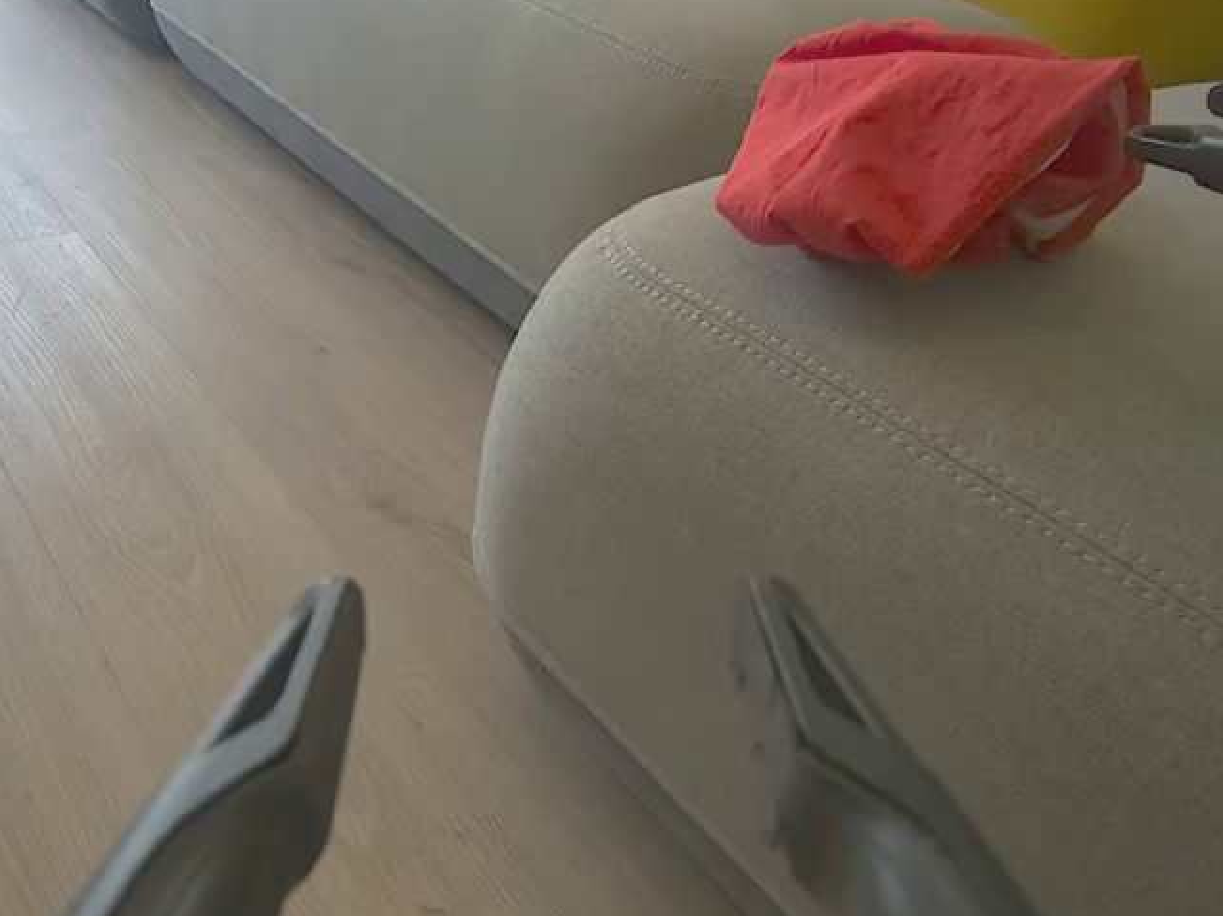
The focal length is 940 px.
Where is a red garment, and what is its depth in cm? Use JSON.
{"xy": [934, 142], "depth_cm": 35.0}
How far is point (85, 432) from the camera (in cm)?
80.0
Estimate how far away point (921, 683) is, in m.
0.346
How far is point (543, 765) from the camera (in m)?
0.607
